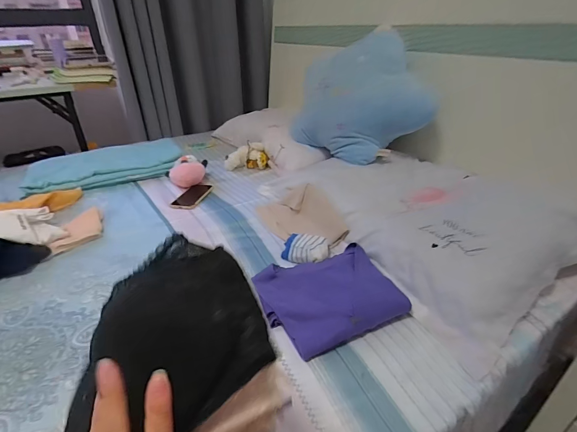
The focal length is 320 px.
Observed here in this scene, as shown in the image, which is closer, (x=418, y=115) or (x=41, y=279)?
(x=41, y=279)

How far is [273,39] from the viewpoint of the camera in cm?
153.0

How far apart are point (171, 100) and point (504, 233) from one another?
139.2cm

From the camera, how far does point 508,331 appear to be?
0.54m

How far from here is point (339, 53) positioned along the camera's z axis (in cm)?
96.7

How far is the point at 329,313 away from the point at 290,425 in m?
0.18

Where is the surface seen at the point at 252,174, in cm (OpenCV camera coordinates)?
(-13.0, -14.9, 116.1)

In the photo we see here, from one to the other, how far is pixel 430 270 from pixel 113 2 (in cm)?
146.0

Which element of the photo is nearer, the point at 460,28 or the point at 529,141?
the point at 529,141

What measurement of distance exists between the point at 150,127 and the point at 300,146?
815 mm

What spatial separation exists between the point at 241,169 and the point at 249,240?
451 millimetres

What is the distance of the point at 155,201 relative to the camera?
0.97 m

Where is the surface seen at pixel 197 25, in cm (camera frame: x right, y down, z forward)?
(-40.4, -84.8, 144.1)

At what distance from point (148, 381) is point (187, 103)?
156.2cm

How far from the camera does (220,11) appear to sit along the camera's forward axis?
1.47 metres

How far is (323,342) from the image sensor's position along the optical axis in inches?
21.04

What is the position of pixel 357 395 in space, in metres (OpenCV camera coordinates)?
(0.101, 0.264, 0.478)

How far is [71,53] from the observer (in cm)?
159.2

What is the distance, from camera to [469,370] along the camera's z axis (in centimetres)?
50.6

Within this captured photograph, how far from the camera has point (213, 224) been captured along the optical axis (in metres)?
0.87

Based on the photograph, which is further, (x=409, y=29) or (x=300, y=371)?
(x=409, y=29)

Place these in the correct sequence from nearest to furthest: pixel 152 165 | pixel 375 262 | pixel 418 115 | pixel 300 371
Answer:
pixel 300 371
pixel 375 262
pixel 418 115
pixel 152 165

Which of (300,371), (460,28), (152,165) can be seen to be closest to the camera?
(300,371)
